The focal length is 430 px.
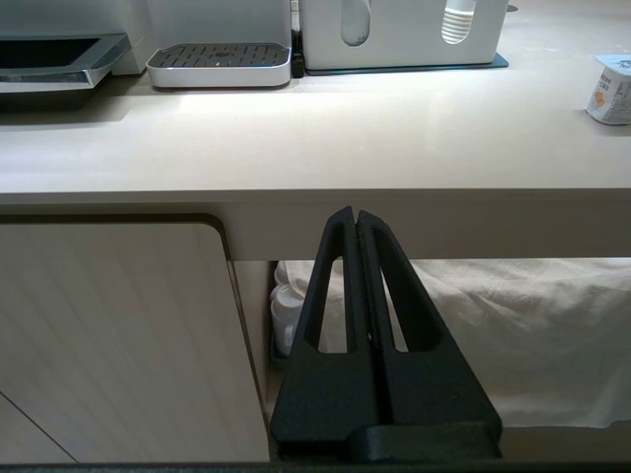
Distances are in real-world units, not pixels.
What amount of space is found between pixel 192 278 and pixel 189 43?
1.174 feet

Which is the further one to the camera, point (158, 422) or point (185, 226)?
point (158, 422)

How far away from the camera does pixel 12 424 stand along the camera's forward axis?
75.4cm

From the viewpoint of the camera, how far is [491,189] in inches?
15.75

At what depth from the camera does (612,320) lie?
2.307ft

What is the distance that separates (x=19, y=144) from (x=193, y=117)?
19.0cm

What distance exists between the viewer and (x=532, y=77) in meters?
0.590

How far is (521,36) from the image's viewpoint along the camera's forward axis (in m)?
0.718

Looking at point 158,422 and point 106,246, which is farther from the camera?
point 158,422

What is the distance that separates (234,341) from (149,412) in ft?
0.914

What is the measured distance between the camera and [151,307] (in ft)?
1.691

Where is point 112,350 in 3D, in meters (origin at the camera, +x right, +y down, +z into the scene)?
(-0.279, 0.156, 0.583)

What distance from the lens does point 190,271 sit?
470 mm

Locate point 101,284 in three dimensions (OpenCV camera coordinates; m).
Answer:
(-0.244, 0.054, 0.487)

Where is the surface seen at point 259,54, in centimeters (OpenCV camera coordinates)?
(-7.7, -24.9, 58.8)

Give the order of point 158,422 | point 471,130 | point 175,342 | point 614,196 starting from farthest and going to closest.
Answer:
point 158,422 → point 175,342 → point 471,130 → point 614,196

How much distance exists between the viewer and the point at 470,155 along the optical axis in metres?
0.442

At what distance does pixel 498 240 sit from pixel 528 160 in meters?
0.087

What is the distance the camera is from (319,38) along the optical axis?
1.893 ft

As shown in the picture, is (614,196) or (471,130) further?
(471,130)

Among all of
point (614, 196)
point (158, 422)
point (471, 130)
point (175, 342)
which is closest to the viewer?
point (614, 196)

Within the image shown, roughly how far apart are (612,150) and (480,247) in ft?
0.569

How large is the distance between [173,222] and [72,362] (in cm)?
33.7
